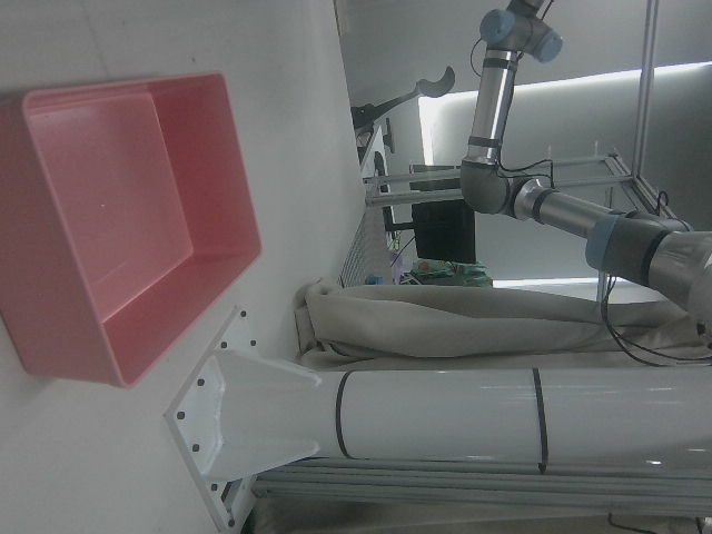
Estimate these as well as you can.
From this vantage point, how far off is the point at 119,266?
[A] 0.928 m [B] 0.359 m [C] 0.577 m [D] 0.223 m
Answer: C
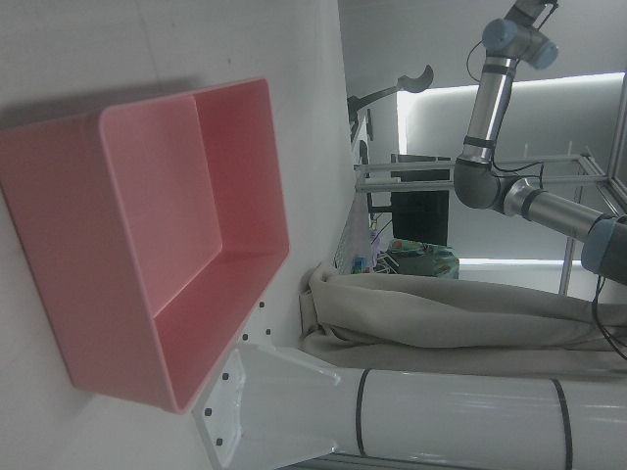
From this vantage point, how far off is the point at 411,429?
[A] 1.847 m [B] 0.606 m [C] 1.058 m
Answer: B
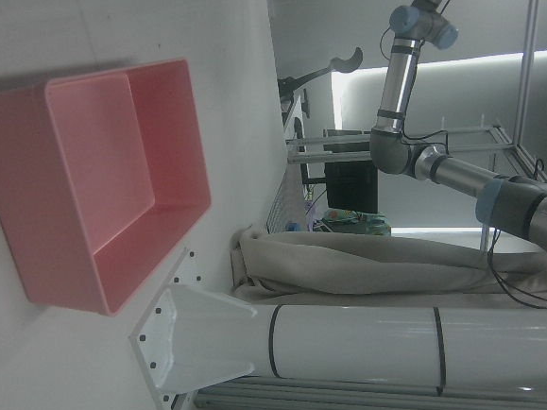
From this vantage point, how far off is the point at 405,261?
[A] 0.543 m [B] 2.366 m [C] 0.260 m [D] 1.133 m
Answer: D
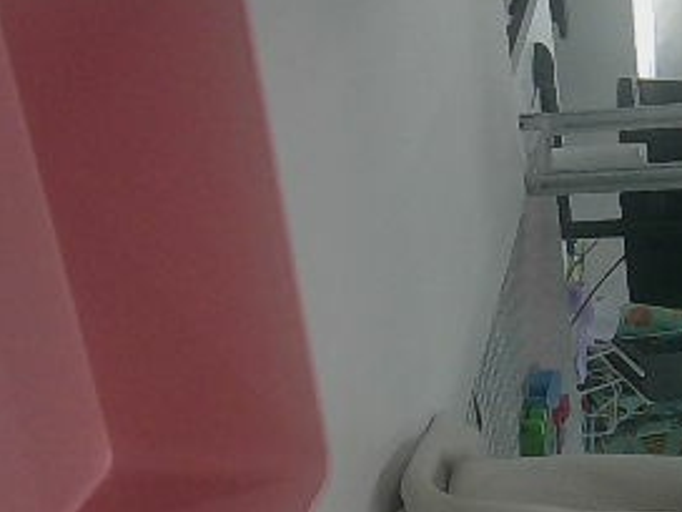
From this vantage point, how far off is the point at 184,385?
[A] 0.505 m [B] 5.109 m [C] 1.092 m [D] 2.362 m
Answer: A
